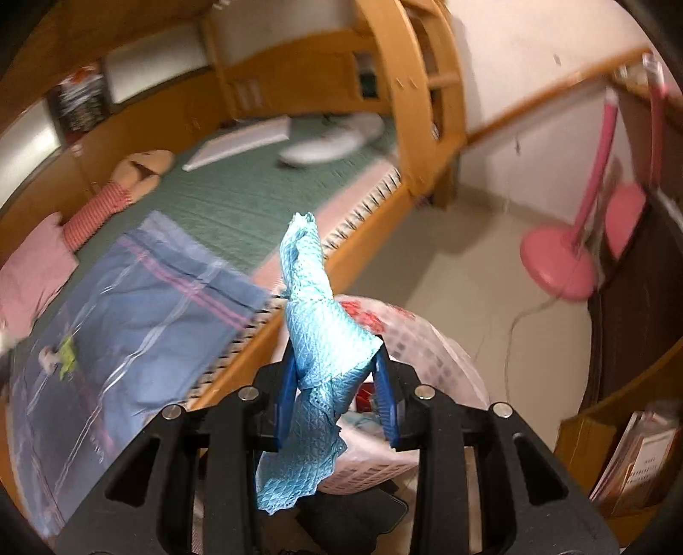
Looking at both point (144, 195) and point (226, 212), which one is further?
point (144, 195)

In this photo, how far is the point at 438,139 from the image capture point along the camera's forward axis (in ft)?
2.60

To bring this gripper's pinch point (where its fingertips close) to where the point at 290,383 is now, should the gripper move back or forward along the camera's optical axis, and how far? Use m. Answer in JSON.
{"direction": "back", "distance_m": 0.040}

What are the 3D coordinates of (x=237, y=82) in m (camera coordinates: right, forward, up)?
(-0.644, 1.250, 1.244)

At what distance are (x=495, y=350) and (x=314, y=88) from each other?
4.314 ft

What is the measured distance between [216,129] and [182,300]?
1599mm

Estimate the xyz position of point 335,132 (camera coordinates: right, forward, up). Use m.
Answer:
(-0.009, 0.750, 0.461)

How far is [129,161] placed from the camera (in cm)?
89.1

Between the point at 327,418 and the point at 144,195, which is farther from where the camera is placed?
the point at 144,195

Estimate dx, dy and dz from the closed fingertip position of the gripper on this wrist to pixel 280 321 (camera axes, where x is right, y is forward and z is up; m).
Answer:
(-0.096, 0.287, -0.036)

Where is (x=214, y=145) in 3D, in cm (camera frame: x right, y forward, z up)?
(-65.1, 115.0, 69.1)

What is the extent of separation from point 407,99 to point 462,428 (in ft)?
1.99

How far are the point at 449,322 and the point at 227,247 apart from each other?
2.049 feet

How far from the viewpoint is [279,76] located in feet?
3.50

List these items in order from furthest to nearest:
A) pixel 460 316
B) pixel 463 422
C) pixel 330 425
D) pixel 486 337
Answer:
pixel 460 316, pixel 486 337, pixel 330 425, pixel 463 422

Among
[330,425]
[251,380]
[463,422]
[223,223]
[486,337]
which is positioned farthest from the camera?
[486,337]

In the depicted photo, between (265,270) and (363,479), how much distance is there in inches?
14.21

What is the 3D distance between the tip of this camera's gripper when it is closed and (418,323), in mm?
320

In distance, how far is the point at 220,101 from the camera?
4.555 ft

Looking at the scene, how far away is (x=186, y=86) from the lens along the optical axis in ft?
3.73

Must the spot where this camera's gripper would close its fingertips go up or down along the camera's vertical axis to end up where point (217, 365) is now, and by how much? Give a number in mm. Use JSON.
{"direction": "down", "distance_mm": 94}

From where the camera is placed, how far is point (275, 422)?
0.07 m

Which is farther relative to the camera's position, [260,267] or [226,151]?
[226,151]

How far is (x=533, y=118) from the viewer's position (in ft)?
2.12

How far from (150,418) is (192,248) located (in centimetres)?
37.7

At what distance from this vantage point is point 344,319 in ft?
0.36

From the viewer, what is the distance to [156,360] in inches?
13.24
